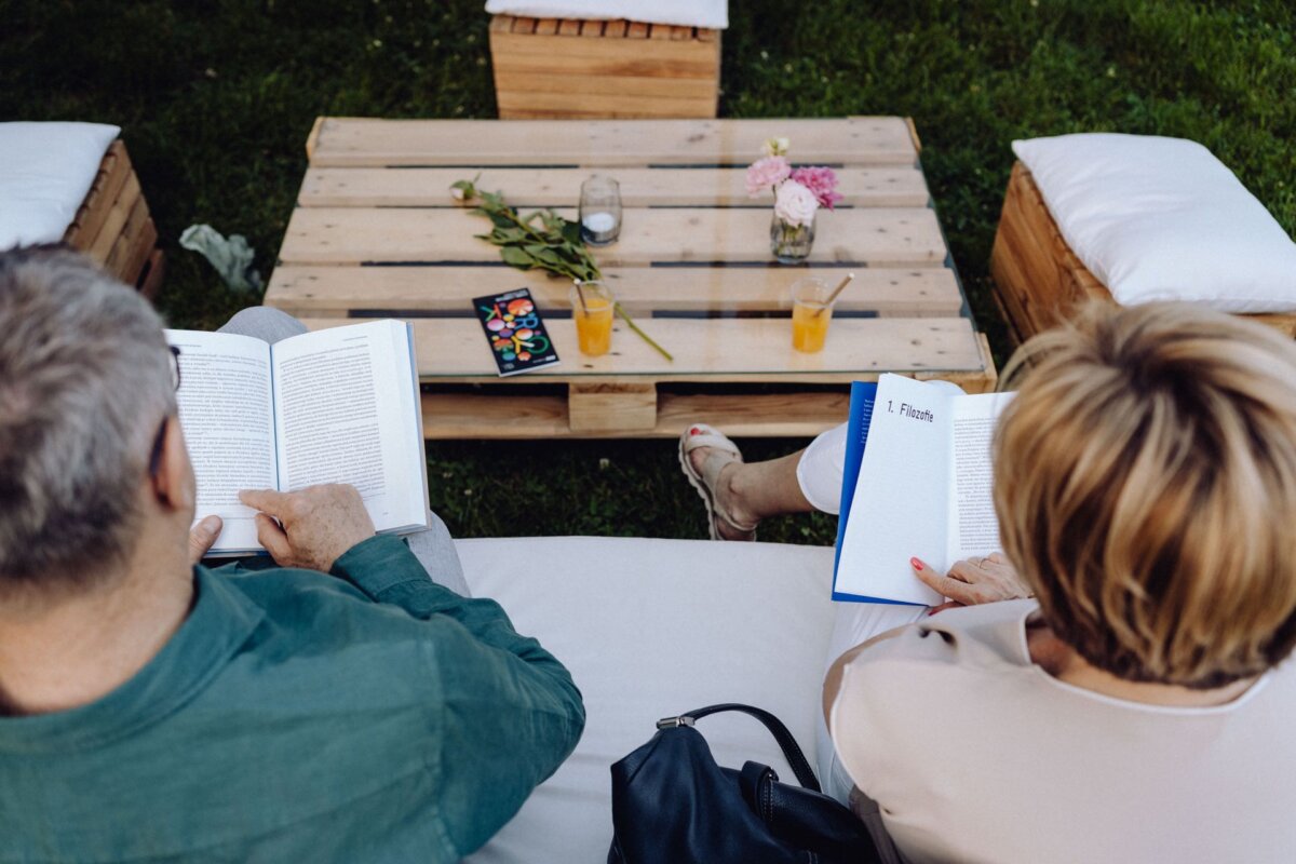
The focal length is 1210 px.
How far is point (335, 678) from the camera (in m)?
0.925
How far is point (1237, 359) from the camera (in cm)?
83.7
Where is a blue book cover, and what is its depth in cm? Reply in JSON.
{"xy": [850, 474], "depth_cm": 134.5}
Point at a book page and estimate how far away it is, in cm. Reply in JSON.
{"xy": [900, 494], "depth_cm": 133.5}
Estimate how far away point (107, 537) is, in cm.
83.2
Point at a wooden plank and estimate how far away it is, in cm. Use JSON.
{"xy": [622, 281], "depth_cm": 180.3}
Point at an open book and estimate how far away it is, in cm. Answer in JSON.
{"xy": [304, 421], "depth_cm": 132.0}
